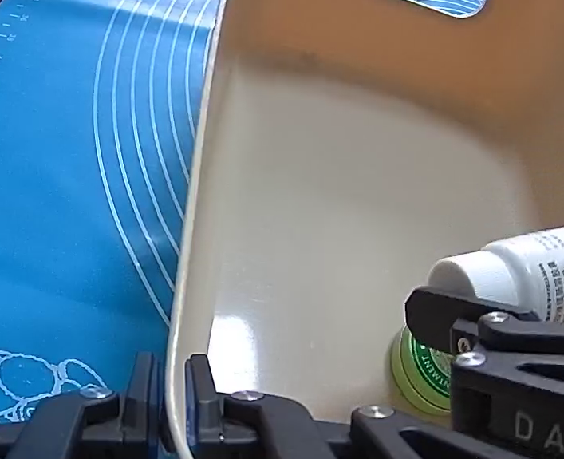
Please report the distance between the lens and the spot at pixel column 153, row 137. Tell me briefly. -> Approximately 28.5 centimeters.
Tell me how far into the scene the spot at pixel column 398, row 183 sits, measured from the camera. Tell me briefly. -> 30.9 centimeters, roughly.
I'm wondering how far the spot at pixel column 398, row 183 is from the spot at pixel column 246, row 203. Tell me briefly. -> Best guess: 8.6 centimeters.
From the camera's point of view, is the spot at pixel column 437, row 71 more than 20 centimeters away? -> yes
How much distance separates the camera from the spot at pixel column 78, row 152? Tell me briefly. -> Somewhere near 26.7 centimeters.
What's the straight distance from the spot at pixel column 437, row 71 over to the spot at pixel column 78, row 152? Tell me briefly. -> approx 21.1 centimeters
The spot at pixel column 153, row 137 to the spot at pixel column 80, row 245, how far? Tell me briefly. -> Roughly 7.2 centimeters in a straight line.
